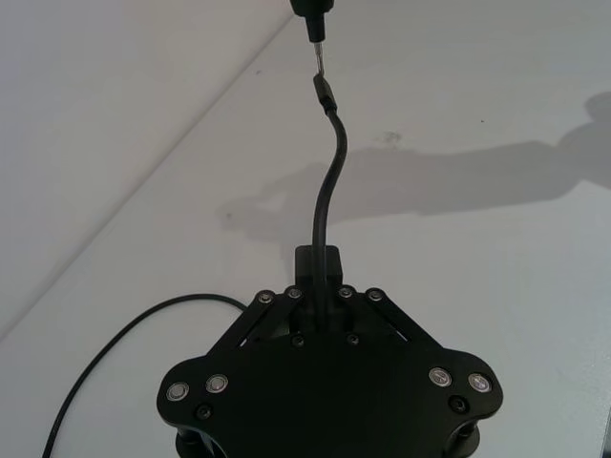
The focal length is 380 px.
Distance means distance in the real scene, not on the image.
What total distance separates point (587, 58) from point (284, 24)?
18.24 inches

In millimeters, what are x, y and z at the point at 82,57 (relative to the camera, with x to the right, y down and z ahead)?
(-244, -190, 408)

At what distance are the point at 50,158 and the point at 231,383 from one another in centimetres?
40.4

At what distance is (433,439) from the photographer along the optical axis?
8.6cm

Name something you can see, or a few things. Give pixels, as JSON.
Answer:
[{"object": "black pen", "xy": [313, 10]}, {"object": "data cable", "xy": [325, 180]}]

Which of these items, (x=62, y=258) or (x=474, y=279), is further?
(x=62, y=258)

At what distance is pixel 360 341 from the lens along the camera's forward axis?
111 millimetres

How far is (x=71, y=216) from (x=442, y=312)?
39.8 cm

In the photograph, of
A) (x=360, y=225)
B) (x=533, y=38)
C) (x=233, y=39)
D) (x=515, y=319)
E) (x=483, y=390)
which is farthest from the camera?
(x=233, y=39)

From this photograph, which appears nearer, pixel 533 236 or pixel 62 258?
pixel 533 236

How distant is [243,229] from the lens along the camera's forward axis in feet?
1.232

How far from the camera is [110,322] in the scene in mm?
352

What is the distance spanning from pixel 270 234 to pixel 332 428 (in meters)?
0.280

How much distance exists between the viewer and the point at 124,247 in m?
0.407

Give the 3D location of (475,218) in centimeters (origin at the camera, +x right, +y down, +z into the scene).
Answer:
(14.4, -1.0, 31.5)

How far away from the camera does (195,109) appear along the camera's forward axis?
55.0 cm

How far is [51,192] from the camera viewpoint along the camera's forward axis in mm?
399

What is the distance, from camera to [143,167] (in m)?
0.489
